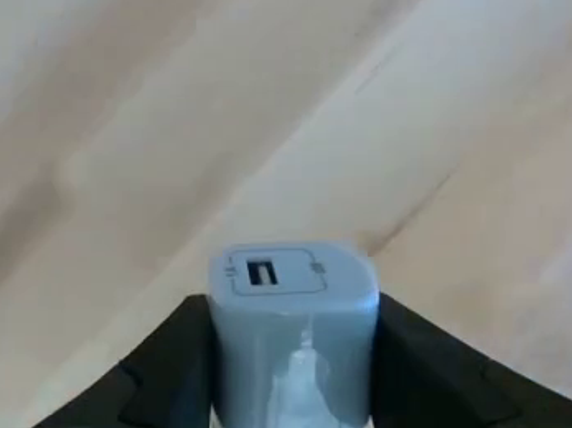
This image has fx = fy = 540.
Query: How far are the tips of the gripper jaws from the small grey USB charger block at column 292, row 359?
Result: 0.020 m.
